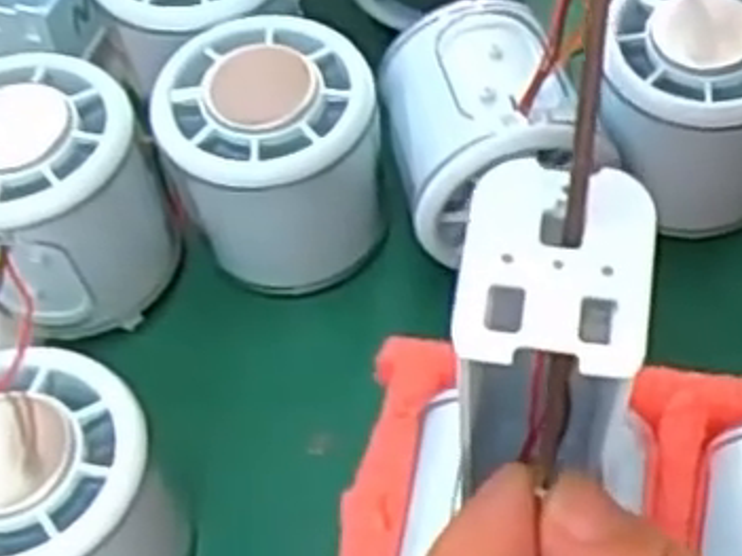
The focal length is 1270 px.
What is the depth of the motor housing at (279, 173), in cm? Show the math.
Edges: (267, 15), (267, 294)
Real size ≈ 7.6 cm
Apparent size = 294 - 15 = 279 px
Distance = focal length × real size / apparent size = 1270 × 7.6 / 279 = 34.6 cm
